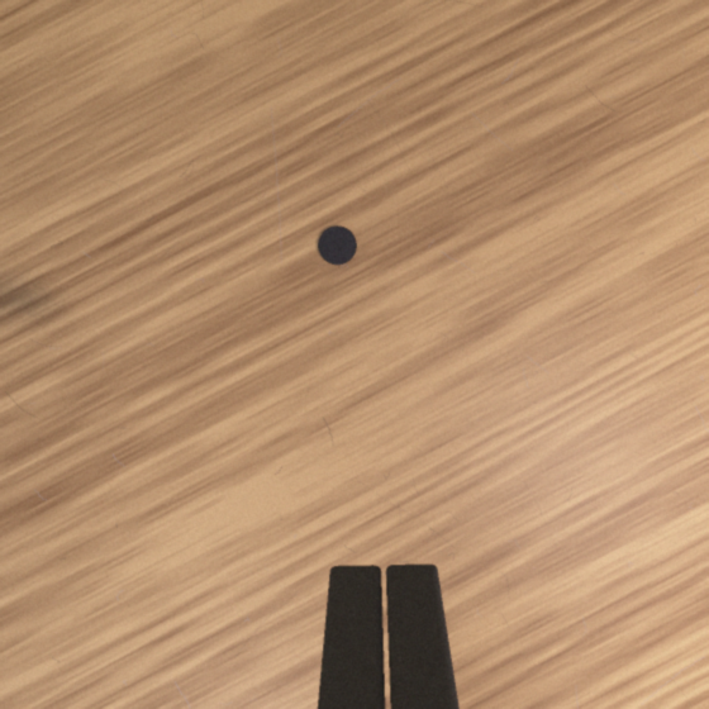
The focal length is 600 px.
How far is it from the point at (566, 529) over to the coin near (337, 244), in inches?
~7.3 inches.

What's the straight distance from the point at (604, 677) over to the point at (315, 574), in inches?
~6.1 inches.

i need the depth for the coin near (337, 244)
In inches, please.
~11.8 inches.

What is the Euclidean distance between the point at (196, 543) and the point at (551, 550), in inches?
~7.1 inches.

